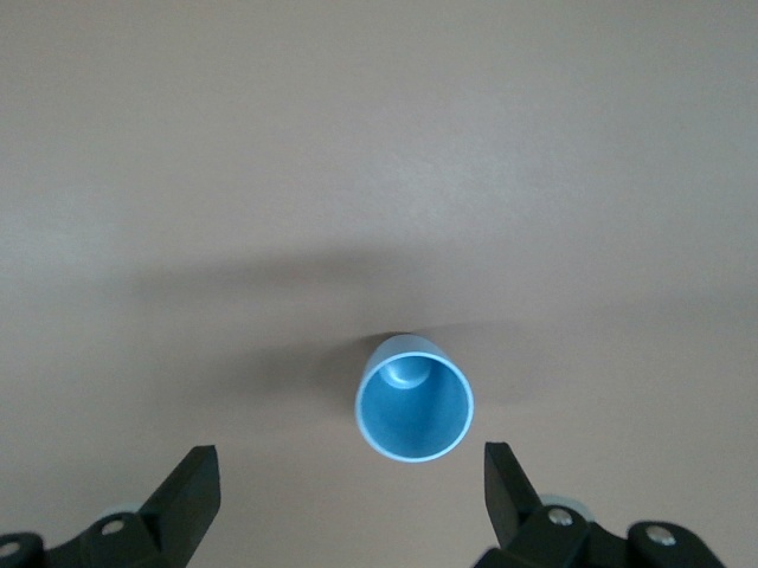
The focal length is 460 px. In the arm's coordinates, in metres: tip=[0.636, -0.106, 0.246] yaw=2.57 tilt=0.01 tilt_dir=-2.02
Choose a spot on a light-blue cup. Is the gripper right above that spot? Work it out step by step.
Light-blue cup: at (415, 401)
Going straight down, the gripper lands at: (367, 324)
Error right in the image ≈ 0.040 m
Error up in the image ≈ -0.064 m
Image right, in the arm's axes = (cos(yaw), sin(yaw)) = (cos(2.57), sin(2.57)) = (-0.841, 0.541)
Image up, in the arm's axes = (-sin(yaw), cos(yaw)) = (-0.541, -0.841)
Move = error right × image right + error up × image up = 0.040 × (-0.841, 0.541) + (-0.064) × (-0.541, -0.841) = (0.001, 0.075) m
Goal = tip + move = (0.636, -0.106) + (0.001, 0.075) = (0.637, -0.031) m
Length of the move = √(0.001² + 0.075²) = 0.075 m
Lined up (within 0.02 m)? 0.075 ≥ 0.02, so no
